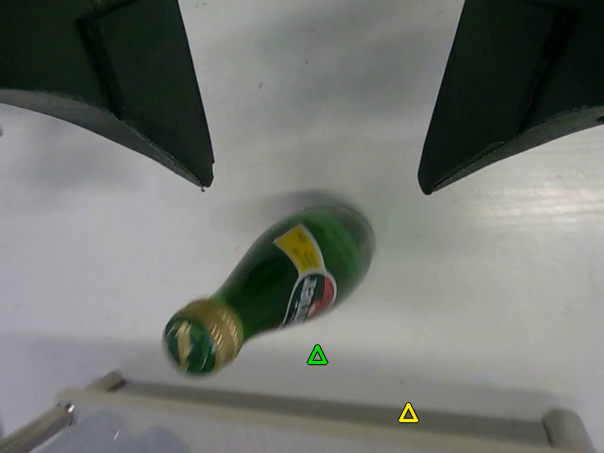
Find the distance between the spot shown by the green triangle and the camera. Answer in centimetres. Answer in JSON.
{"estimate_cm": 33.0}

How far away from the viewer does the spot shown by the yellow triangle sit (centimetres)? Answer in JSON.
{"estimate_cm": 30.5}

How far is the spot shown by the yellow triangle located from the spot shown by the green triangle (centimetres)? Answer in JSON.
{"estimate_cm": 8.9}

